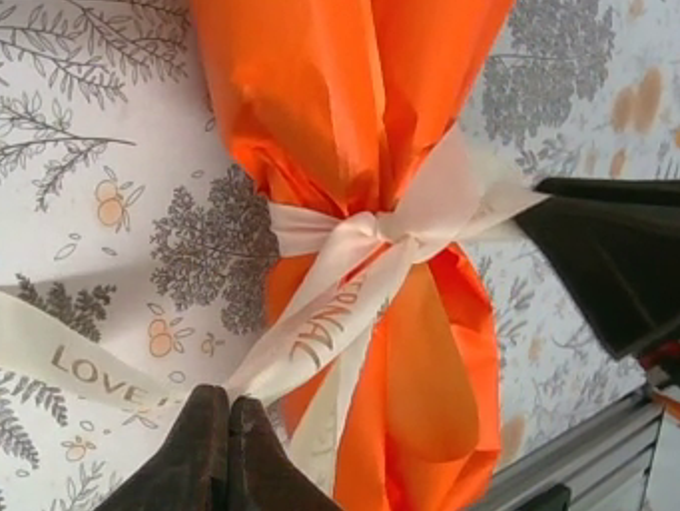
Q: What depth does the camera see the point at (461,118) at? I need it in inches.
A: 16.9
Q: What depth does the camera see the point at (637,266) at? I need it in inches.
A: 13.0
Q: What depth does the camera see the point at (343,44) at? I need it in inches.
A: 9.3
Q: What depth does the camera see the point at (120,118) at? I need it in inches.
A: 10.5
Q: What depth does the camera see the point at (172,398) at? I need it in inches.
A: 11.0
Q: What depth does the camera see the point at (597,36) at? I need it in inches.
A: 20.8
